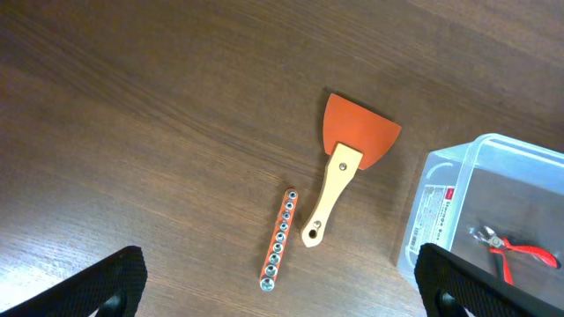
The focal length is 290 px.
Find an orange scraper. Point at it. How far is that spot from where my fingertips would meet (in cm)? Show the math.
Where the fingertips would meet: at (280, 260), depth ~ 9.5 cm
Orange scraper: at (359, 133), depth ~ 35.2 cm
Forward = object depth - fingertip depth = 35.2 - 9.5 = 25.7 cm
Right of the fingertips ~ 9.4 cm
Down from the fingertips ~ -6.6 cm
Straight-line distance = sqrt(forward**2 + right**2 + down**2) = sqrt(25.7**2 + 9.4**2 + (-6.6)**2) = 28.1 cm
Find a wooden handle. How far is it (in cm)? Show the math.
Location: (345, 158)
Edge pixels: (304, 242), (351, 148)
Apparent span = sqrt((351 - 304)**2 + (242 - 148)**2) = 105 px
Real span ~ 12.6 cm
Depth = focal length * real span / apparent span = 290 * 12.6 / 105 = 34.8 cm
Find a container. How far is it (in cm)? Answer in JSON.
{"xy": [492, 180], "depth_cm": 37.6}
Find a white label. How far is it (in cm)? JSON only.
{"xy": [432, 224], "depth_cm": 30.3}
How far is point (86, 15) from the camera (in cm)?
34.9
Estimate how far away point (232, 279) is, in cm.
34.7
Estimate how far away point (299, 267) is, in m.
0.35
